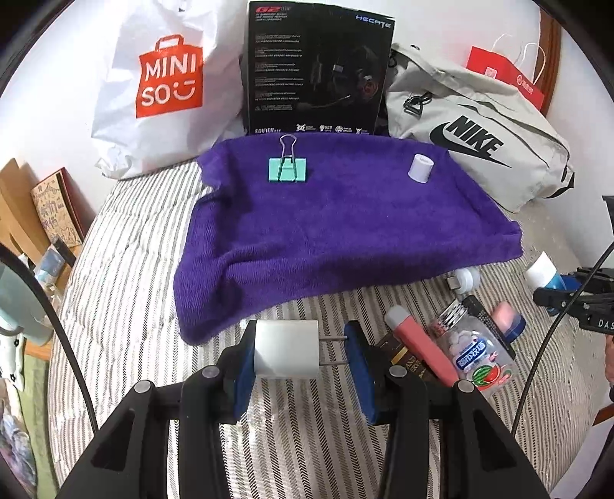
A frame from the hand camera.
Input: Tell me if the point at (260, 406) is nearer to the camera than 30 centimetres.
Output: Yes
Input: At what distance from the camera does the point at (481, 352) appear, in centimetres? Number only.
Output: 12.2
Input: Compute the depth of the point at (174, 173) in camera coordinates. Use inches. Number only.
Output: 10.8
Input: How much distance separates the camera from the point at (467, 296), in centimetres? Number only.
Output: 17.1
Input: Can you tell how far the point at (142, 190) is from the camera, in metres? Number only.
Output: 0.250
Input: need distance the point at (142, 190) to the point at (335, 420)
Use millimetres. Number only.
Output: 333
